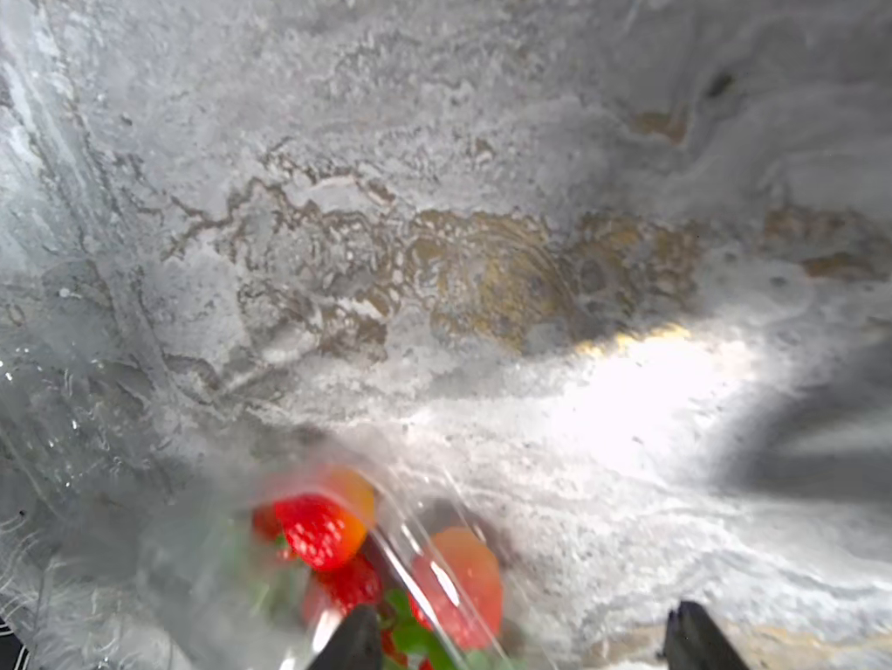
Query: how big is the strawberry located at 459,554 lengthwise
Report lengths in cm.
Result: Maybe 3.3 cm.
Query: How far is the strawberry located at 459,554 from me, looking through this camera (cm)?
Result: I'd estimate 15.6 cm.
